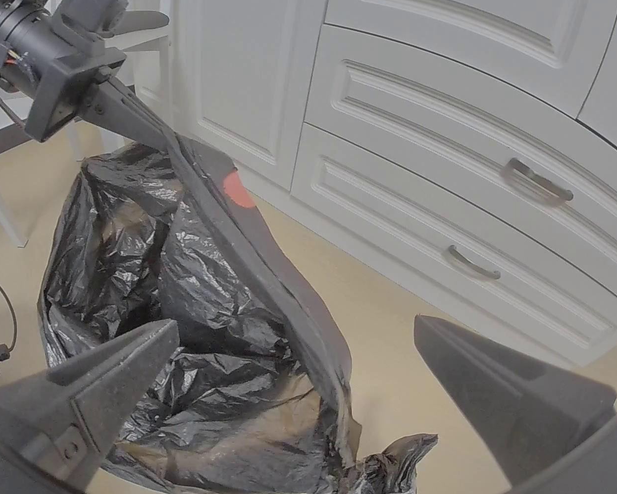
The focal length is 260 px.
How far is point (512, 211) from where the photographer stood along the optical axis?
1.098ft

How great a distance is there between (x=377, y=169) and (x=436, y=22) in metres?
0.250

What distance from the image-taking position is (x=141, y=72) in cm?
66.1

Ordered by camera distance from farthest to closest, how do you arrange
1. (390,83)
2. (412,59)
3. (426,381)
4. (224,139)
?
(224,139) > (426,381) > (390,83) > (412,59)

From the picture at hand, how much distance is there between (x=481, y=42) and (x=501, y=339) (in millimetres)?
563

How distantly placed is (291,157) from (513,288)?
0.505m

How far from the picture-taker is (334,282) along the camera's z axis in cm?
55.4

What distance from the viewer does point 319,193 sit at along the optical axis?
0.537 m

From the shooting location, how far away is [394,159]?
399 millimetres

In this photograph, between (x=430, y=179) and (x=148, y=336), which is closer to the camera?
(x=148, y=336)

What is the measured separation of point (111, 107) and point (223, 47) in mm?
468

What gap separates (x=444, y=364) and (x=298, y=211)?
1.826ft

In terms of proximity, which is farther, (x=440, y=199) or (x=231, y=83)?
(x=231, y=83)

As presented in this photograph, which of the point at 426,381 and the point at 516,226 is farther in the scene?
the point at 426,381

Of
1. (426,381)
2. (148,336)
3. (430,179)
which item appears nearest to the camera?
(148,336)

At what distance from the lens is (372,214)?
496 mm

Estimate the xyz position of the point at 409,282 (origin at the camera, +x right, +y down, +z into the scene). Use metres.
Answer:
(0.219, 0.080, 0.548)

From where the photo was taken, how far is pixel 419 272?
51.7cm

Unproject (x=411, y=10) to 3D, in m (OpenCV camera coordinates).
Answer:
(0.149, -0.309, 0.242)

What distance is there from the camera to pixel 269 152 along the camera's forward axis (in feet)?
1.805

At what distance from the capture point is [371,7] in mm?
263

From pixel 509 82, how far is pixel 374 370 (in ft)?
1.606

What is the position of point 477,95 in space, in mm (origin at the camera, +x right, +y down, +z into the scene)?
(234, -190, 271)
